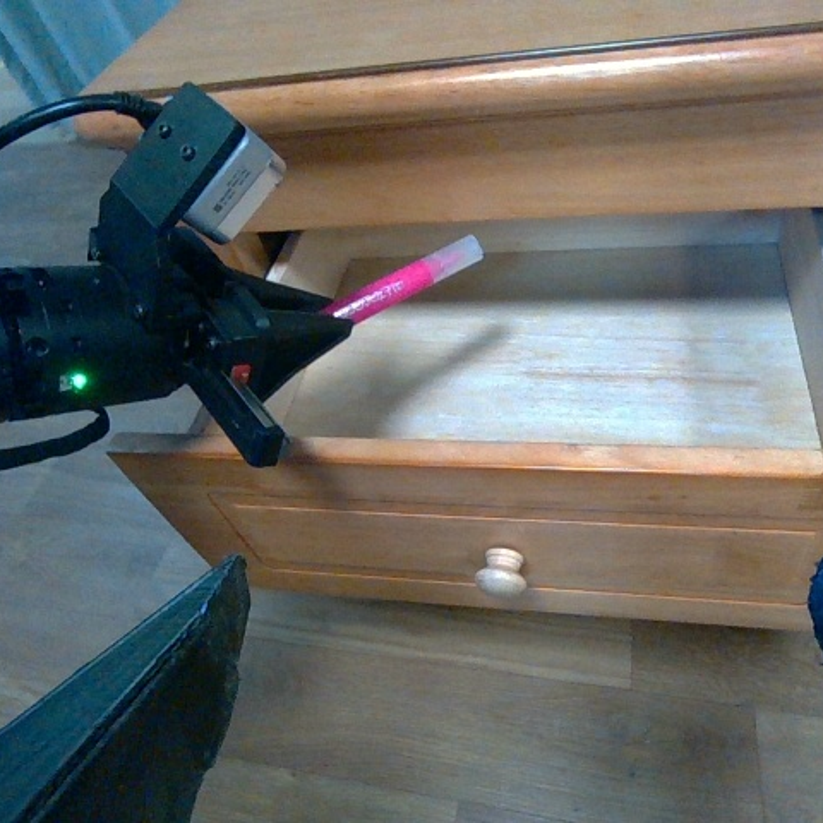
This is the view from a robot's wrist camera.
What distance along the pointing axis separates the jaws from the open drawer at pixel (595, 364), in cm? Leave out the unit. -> 32.7
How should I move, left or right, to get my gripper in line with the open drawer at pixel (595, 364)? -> right
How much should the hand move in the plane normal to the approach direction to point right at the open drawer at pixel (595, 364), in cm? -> 8.0 right; 12.1 down
